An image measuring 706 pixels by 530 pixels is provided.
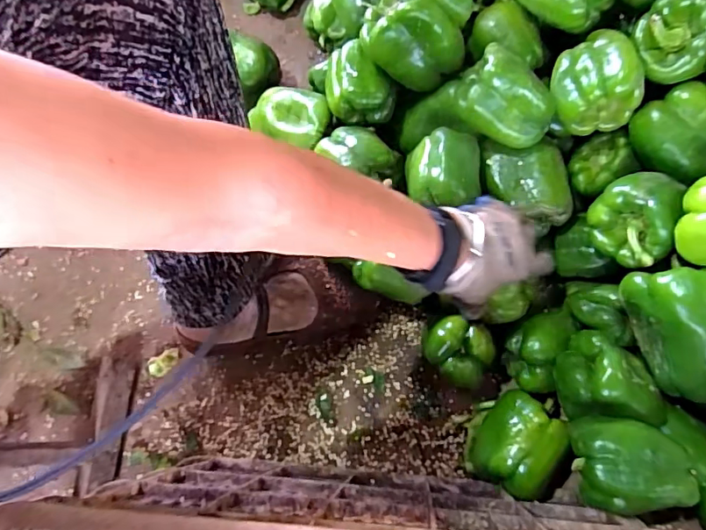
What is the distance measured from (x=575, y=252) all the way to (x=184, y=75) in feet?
1.366

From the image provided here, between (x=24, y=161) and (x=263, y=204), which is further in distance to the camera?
(x=263, y=204)

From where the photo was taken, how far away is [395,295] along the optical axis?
56.6 cm

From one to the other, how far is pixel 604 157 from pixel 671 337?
20.6 cm

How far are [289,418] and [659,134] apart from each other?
497 mm

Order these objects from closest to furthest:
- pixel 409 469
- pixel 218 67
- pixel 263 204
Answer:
pixel 263 204
pixel 218 67
pixel 409 469

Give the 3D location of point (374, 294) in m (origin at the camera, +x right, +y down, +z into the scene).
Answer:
(0.025, 0.034, 0.596)

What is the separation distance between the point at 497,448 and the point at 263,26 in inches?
24.99

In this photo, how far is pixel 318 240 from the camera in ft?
1.077

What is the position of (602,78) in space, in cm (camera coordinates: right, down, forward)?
(23.5, -17.5, 48.1)

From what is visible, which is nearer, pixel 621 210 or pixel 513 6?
pixel 621 210

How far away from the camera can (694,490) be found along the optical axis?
0.428 metres

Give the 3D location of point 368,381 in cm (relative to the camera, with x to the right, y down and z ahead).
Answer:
(1.9, 13.8, 62.0)

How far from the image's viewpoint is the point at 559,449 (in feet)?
1.658

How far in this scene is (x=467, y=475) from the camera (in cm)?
57.9

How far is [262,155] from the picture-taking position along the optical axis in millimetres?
273

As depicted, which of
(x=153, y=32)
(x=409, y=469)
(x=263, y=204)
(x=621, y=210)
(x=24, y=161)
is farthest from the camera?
(x=409, y=469)

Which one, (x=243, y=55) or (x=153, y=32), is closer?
(x=153, y=32)

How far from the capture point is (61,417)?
655 mm

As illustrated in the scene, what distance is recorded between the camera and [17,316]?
68.6 centimetres

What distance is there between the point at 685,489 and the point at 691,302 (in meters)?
0.157

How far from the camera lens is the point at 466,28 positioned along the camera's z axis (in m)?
0.572

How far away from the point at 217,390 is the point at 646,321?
1.562ft
